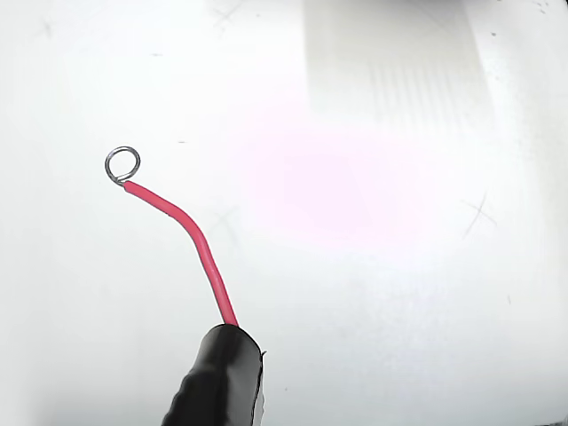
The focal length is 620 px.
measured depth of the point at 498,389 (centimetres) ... 22.6
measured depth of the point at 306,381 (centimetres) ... 22.9
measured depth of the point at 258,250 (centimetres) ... 25.4
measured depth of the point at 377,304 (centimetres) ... 24.3
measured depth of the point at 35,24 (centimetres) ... 31.4
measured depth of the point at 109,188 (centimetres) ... 26.7
